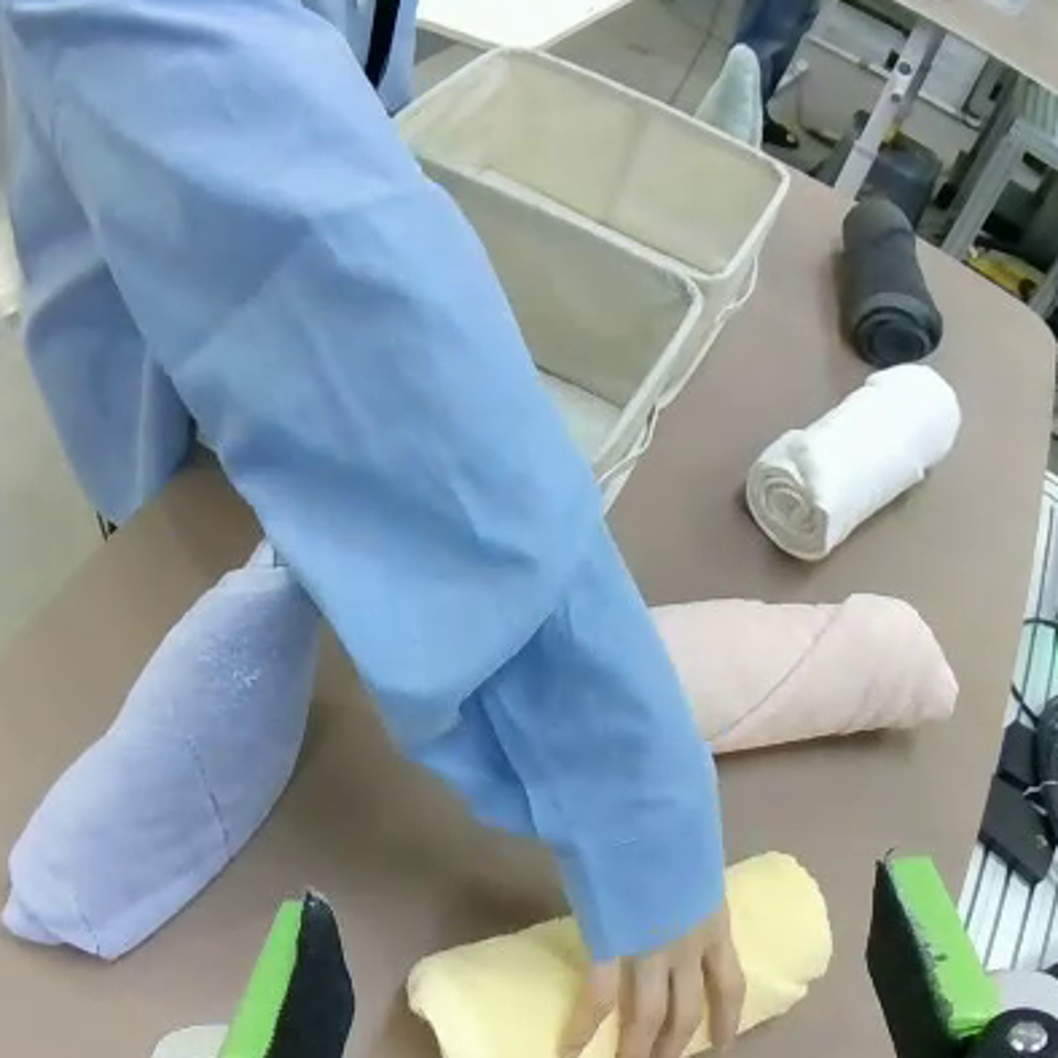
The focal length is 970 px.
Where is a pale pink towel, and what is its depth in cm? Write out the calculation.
Location: (772, 672)
Opposite edges: (798, 604), (816, 737)
Size in the image = √((816 - 798)² + (737 - 604)²) = 134 px
Actual size ≈ 8.4 cm
Depth = focal length × actual size / size in the image = 970 × 8.4 / 134 = 60.8 cm
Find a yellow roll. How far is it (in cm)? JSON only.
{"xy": [492, 1000], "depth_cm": 42.7}
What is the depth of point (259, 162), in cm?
30.5
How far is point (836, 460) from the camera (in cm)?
65.2
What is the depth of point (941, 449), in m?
0.734
